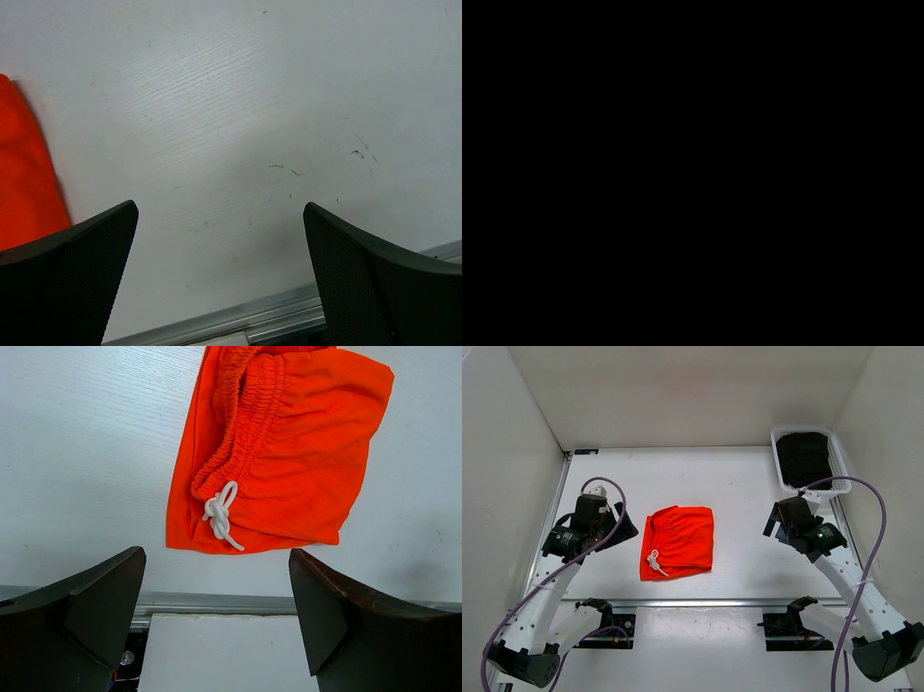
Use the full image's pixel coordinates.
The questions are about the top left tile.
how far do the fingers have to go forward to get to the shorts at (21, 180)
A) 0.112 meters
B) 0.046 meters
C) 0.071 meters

A) 0.112 meters

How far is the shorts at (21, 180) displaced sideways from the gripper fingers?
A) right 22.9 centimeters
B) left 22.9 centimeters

B) left 22.9 centimeters

